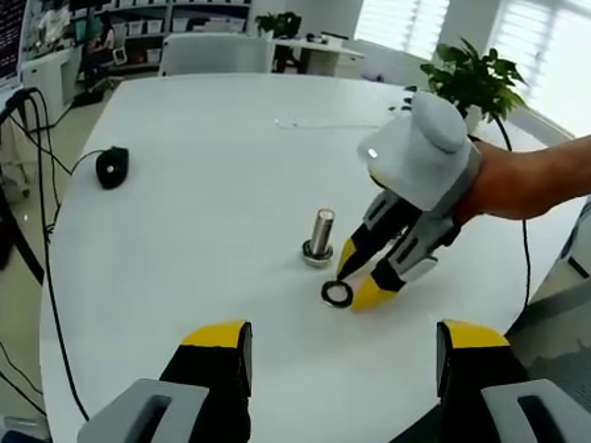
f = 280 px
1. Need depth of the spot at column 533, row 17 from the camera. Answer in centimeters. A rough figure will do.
It's roughly 129 cm from the lens.
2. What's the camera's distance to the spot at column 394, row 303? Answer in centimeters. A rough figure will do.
The spot at column 394, row 303 sits about 29 cm away.
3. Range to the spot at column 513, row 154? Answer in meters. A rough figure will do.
0.17 m, roughly.
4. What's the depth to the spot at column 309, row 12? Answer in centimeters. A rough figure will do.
Estimated at 424 cm.
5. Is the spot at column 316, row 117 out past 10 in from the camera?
yes
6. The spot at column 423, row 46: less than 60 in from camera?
no
